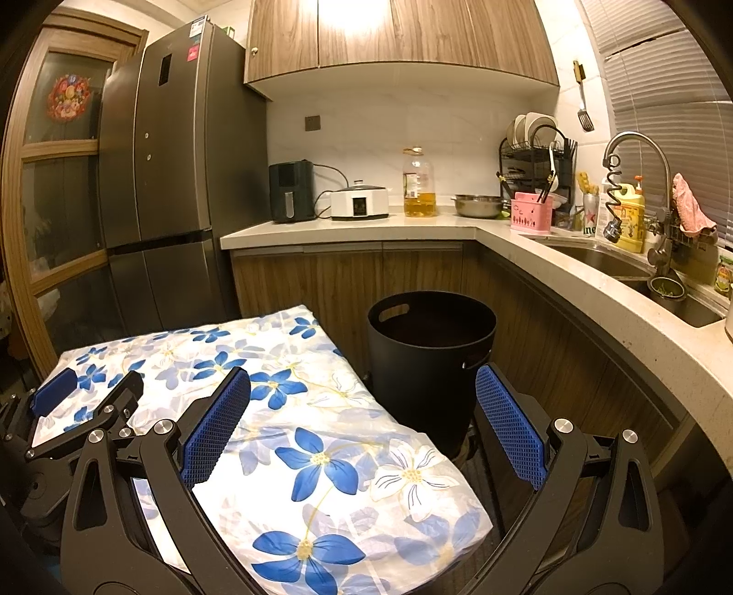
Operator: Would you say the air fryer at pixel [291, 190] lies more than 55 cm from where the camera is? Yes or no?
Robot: yes
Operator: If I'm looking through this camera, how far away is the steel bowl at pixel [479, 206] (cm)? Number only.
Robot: 118.9
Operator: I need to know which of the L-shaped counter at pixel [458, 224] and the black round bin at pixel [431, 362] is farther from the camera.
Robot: L-shaped counter
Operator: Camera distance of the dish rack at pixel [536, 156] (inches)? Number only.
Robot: 39.2
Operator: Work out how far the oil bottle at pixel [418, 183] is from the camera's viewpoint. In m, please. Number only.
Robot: 1.200
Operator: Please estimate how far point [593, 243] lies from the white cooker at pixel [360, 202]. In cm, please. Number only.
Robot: 96.9
